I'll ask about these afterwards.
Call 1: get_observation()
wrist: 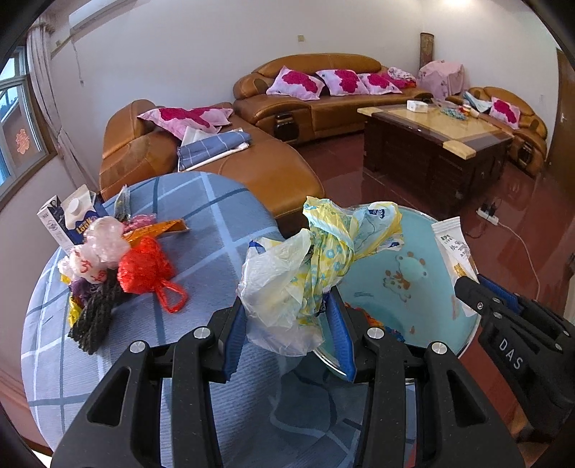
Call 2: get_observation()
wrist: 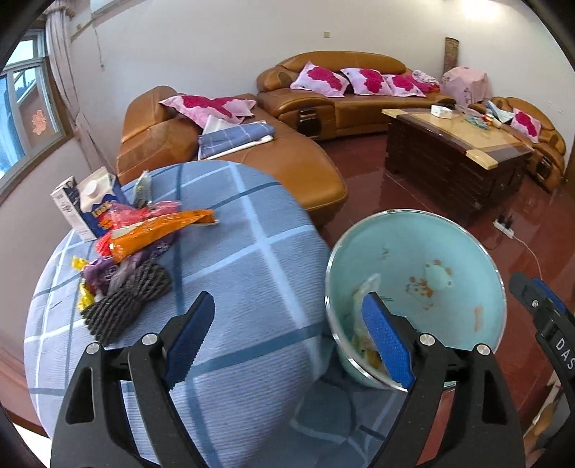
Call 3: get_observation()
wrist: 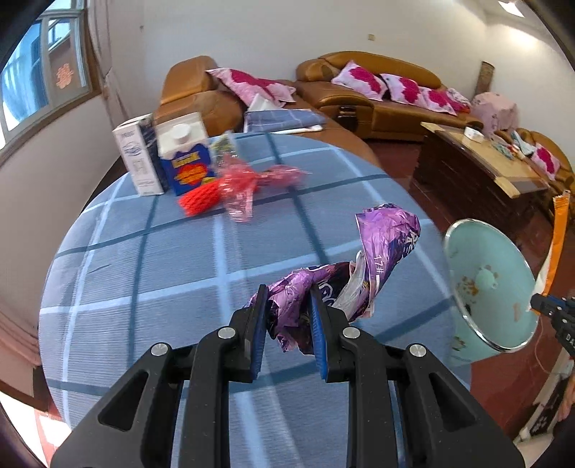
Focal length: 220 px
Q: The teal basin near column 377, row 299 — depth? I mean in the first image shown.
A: 15.3 inches
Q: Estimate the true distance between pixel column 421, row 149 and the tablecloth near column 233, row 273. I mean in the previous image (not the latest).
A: 50.6 inches
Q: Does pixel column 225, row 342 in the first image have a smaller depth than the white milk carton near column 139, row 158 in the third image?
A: Yes
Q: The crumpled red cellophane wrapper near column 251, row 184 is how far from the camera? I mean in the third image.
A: 10.5 inches
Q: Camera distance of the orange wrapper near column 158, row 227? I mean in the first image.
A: 10.1 inches
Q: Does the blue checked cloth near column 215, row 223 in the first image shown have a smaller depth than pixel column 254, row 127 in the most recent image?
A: Yes
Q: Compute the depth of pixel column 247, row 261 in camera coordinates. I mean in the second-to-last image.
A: 8.6 inches
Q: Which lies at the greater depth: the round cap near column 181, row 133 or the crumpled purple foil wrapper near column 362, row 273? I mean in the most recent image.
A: The round cap
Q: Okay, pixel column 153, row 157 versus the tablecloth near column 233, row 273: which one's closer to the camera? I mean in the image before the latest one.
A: The tablecloth near column 233, row 273
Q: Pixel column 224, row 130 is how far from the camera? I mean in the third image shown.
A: 38.3 inches
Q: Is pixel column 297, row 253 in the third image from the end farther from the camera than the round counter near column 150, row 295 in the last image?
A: No
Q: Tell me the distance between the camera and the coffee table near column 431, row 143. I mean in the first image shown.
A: 34.2 inches
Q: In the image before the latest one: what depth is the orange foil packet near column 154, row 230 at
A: 9.0 inches
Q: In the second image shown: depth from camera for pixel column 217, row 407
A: 4.7 inches
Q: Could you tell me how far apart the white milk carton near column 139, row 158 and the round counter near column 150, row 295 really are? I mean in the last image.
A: 8.2 inches
